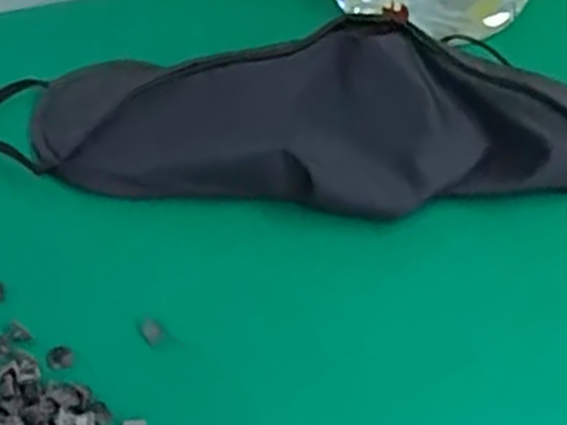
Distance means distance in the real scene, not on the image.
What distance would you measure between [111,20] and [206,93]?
0.104 m

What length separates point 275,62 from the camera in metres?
0.274

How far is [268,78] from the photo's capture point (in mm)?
272

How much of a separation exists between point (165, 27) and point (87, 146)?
0.377ft

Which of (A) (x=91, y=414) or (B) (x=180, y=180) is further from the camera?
(B) (x=180, y=180)

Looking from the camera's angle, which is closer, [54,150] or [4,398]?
[4,398]

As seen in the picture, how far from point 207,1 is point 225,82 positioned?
109mm

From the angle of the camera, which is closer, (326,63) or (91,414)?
(91,414)

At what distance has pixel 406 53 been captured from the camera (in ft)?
0.914

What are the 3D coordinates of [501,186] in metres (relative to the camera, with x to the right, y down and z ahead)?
(0.068, -0.008, 0.268)

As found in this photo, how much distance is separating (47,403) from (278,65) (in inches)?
5.12

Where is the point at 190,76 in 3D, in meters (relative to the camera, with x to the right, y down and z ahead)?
(-0.031, -0.044, 0.271)

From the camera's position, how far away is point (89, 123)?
0.270m

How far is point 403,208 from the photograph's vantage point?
0.863ft

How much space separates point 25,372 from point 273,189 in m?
0.095

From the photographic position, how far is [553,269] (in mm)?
336

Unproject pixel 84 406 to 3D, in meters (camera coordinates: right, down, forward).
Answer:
(-0.051, 0.050, 0.214)

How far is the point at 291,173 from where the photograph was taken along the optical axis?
26.5 centimetres

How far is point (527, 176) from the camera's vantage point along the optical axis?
26.5 cm

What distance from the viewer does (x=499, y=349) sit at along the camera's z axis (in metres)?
0.338

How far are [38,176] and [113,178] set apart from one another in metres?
0.029
